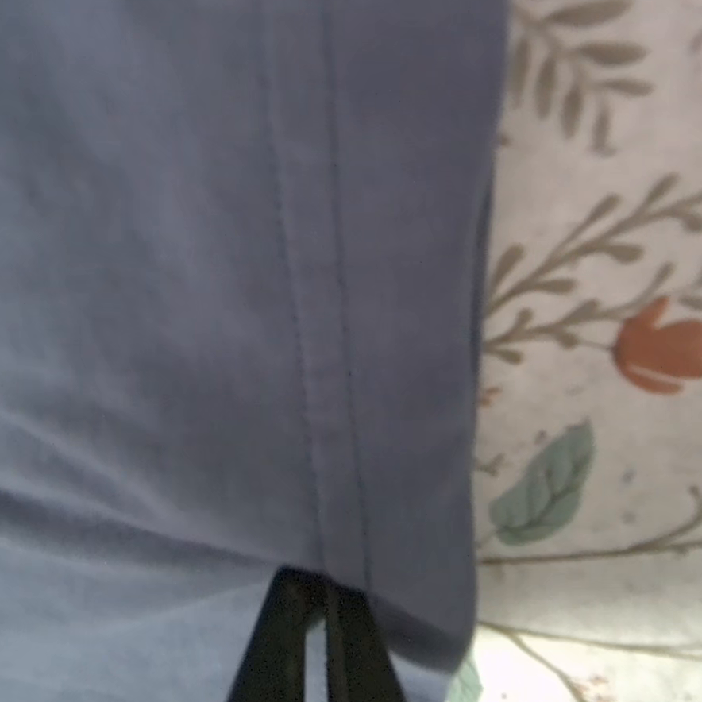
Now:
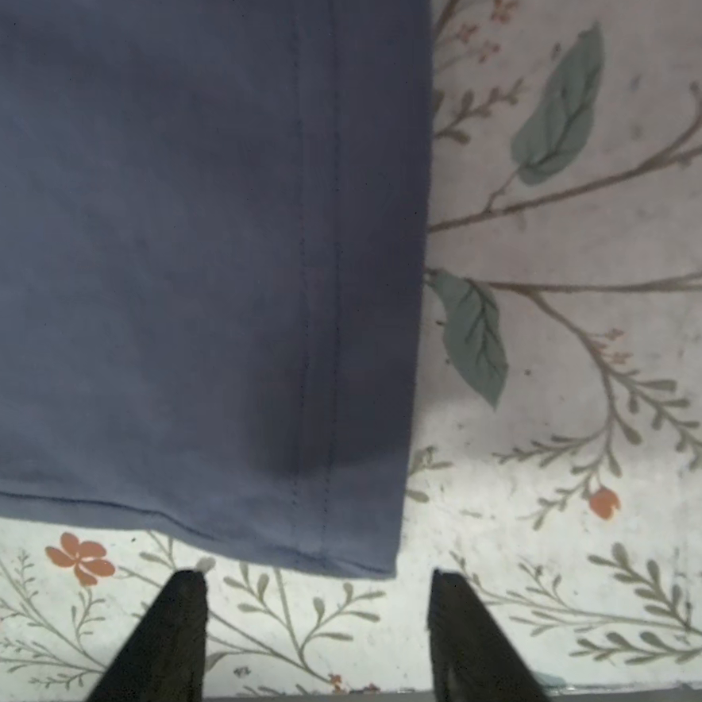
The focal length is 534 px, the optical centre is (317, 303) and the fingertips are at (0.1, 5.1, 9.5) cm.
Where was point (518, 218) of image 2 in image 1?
[496, 570]
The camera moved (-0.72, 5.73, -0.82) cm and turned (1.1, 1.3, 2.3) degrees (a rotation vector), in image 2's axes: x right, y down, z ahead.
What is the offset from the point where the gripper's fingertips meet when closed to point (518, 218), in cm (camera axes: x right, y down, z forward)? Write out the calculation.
In image 1: (496, 570)
Lens distortion: small
Corrected for the turn = (496, 570) rotated by (-1.1, -1.3, -2.3) degrees = (495, 574)
Disparity in y = 574 - 218 = 356 px
Pixels from centre = 574 - 303 = 271 px
Depth = (focal length * move down - pixels from centre * move ahead) / disparity = (534 * 5.73 - 271 * (-0.82)) / 356 = (3059.82 - (-222.22)) / 356 = 3282.04 / 356 = 9.2 cm
Right of the camera = (x - centre x) * depth / focal length = (518 - 317) * 9.2 / 534 = 3.5 cm
Down from the camera = (y - centre y) * depth / focal length = (218 - 303) * 9.2 / 534 = -1.5 cm
From the fingertips = (right, down, depth) - fingertips = (3.5, -1.5, 9.2) - (0.1, 5.1, 9.5) = (3.4, -6.6, -0.3) cm
Between the fingers? no
